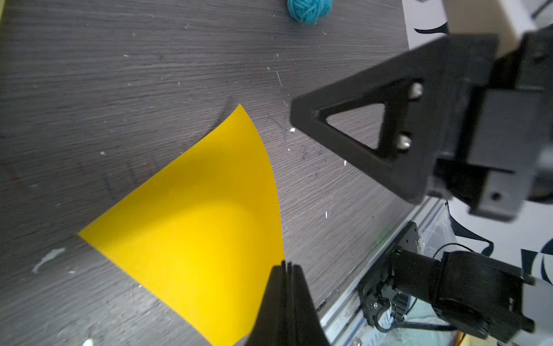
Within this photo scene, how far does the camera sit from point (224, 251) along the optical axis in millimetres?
175

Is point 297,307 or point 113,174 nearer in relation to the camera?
point 297,307

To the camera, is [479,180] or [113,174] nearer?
[479,180]

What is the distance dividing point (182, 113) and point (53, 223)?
4.10 inches

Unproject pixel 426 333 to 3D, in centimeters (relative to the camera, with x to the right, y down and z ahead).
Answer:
(31.1, 31.2, 40.5)

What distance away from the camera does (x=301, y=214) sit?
238mm

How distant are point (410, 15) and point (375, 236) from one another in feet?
1.652

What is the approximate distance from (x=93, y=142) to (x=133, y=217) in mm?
54

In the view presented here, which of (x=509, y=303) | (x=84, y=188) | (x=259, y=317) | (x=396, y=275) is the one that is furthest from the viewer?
(x=396, y=275)

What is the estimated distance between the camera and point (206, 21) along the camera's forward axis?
178mm

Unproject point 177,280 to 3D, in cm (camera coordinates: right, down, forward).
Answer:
(-7.8, 8.0, 16.0)

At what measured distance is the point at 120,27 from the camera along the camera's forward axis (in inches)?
5.65

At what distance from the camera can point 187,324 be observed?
0.168 m

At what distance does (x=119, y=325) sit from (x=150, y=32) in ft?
0.669

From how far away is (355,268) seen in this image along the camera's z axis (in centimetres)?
29.6

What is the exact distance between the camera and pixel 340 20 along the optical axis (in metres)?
0.286

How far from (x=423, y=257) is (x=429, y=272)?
27 mm

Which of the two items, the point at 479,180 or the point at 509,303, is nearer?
the point at 479,180

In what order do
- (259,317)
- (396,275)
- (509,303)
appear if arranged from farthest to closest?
1. (396,275)
2. (509,303)
3. (259,317)

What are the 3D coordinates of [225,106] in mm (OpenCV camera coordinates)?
(-48, -60, 187)

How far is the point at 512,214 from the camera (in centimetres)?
6.5

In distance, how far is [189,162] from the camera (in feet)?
0.548

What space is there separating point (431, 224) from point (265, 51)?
503 mm
